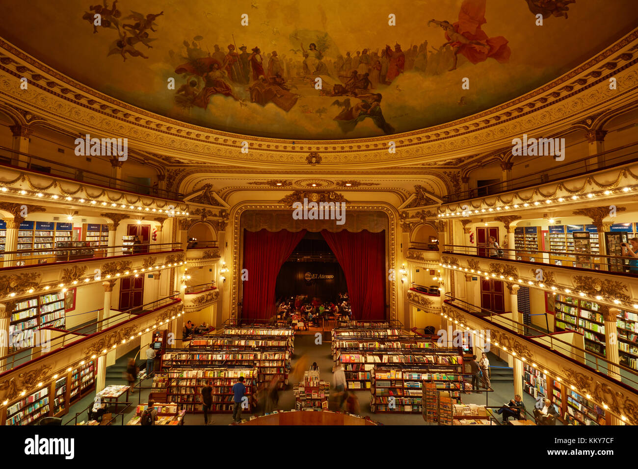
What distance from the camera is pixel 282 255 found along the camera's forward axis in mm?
16812

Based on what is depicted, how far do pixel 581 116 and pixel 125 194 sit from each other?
45.4ft

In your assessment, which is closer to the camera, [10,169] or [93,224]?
[10,169]

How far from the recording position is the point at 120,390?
833 cm

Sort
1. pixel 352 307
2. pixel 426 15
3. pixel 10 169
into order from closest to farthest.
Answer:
pixel 10 169 → pixel 426 15 → pixel 352 307

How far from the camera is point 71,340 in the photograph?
26.1 ft

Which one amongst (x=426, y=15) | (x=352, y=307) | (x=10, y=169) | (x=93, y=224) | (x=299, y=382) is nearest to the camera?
(x=10, y=169)

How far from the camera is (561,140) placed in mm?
8867

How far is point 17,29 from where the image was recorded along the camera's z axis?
270 inches

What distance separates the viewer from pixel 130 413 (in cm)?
840

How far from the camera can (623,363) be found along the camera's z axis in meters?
7.90

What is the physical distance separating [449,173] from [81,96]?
13.6 m

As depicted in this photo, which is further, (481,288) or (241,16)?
(481,288)

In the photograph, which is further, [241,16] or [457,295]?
[457,295]

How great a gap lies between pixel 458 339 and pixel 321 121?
35.0 ft

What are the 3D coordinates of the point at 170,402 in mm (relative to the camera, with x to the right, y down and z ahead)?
(-4505, 5086, 8609)

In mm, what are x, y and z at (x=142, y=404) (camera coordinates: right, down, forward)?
(-4803, 4629, 7723)

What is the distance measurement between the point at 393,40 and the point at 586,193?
7022mm

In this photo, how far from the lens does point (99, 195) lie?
8.66 metres

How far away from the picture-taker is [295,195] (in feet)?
51.3

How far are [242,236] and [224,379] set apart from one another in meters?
9.12

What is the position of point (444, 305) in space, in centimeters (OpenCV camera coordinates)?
(557, 316, 1255)

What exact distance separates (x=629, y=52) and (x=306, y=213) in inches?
500
